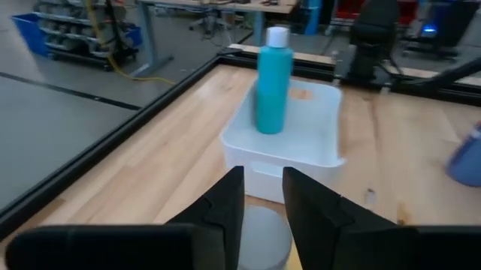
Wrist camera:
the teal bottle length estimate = 16 centimeters.
